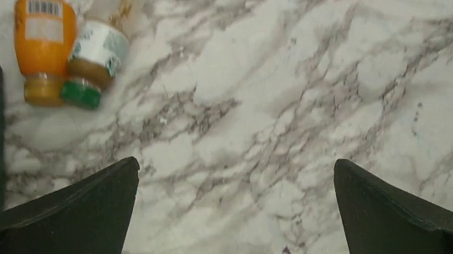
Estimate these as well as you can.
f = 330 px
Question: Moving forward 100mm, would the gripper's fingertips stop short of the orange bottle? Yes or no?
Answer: Yes

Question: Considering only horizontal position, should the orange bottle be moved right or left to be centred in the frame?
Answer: Right

